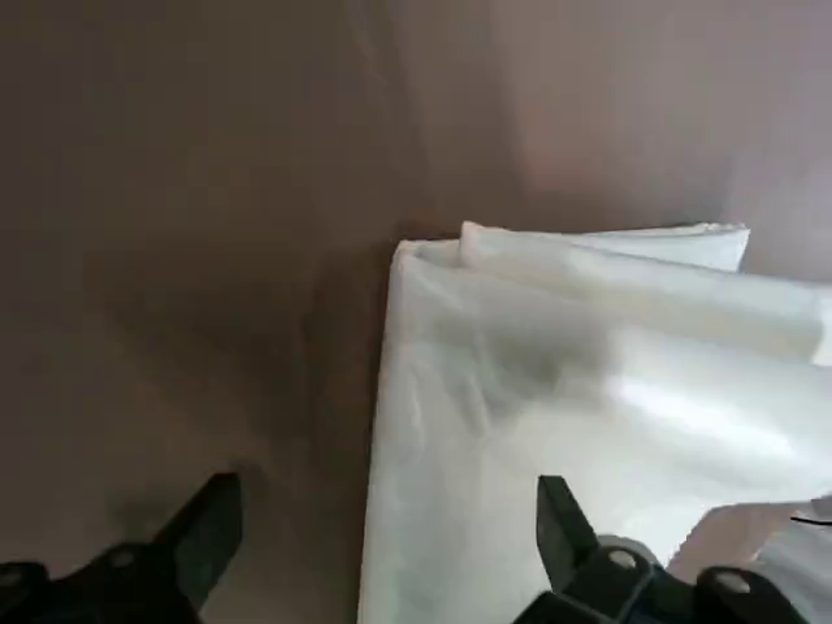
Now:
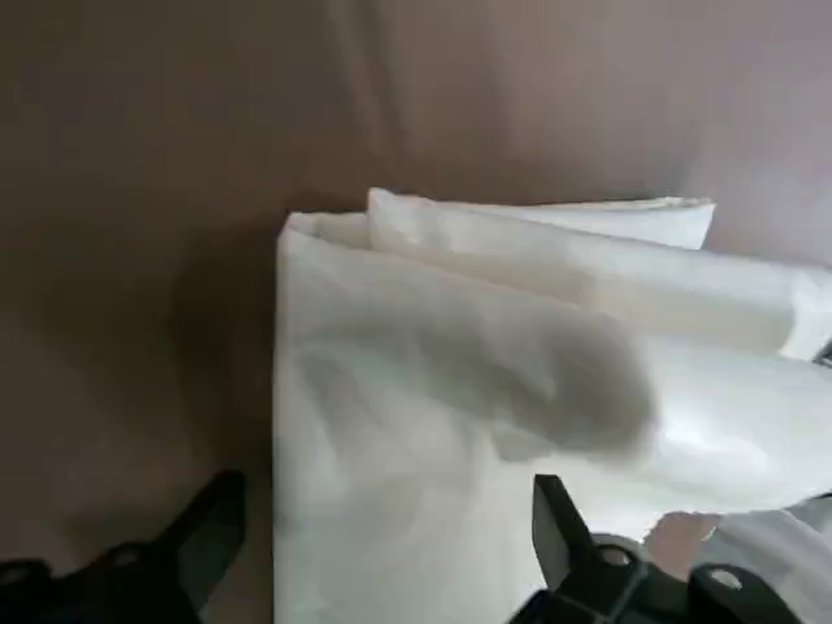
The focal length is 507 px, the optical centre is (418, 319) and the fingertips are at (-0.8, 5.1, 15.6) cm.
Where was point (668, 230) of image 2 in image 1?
[707, 253]
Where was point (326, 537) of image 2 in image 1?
[413, 505]
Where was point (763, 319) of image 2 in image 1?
[789, 330]
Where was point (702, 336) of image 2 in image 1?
[735, 341]
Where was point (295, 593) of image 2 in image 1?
[382, 554]
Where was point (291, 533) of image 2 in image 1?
[383, 502]
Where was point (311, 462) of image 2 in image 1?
[404, 444]
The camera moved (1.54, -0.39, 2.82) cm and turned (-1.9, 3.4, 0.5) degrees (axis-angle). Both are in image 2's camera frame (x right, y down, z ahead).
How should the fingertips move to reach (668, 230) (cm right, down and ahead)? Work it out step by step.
Same point in image 1: (707, 253)
Lens distortion: small
Corrected for the turn = (707, 253) rotated by (1.9, -3.4, -0.5) degrees = (669, 236)
Parallax in y = 236 − 230 = 6 px, too small to triangulate
Estimated depth ≈ 19.9 cm
Right of the camera = (x − centre x) × depth ÷ focal length = (668 − 418) × 19.9 ÷ 507 = 9.8 cm
Down from the camera = (y − centre y) × depth ÷ focal length = (230 − 319) × 19.9 ÷ 507 = -3.5 cm
From the fingertips = (right, down, depth) − fingertips = (9.8, -3.5, 19.9) − (-0.8, 5.1, 15.6) = (10.6, -8.6, 4.3) cm
Would the fingertips close on that exact spot? no
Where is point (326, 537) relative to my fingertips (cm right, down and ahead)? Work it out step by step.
Same point in image 1: (413, 505)
Lens distortion: small
Corrected for the turn = (413, 505) rotated by (1.9, -3.4, -0.5) degrees = (385, 487)
Parallax in x = 385 − 326 = 59 px
Pixels from centre = 385 − 418 = -33 px
Depth = (focal length × move right − pixels from centre × move ahead) ÷ parallax = (507 × 1.54 − (-33) × 2.82) ÷ 59 = (780.78 − (-93.06)) ÷ 59 = 873.84 ÷ 59 = 14.8 cm
Right of the camera = (x − centre x) × depth ÷ focal length = (326 − 418) × 14.8 ÷ 507 = -2.7 cm
Down from the camera = (y − centre y) × depth ÷ focal length = (537 − 319) × 14.8 ÷ 507 = 6.4 cm
From the fingertips = (right, down, depth) − fingertips = (-2.7, 6.4, 14.8) − (-0.8, 5.1, 15.6) = (-1.9, 1.3, -0.8) cm
Would the fingertips close on that exact spot? maybe
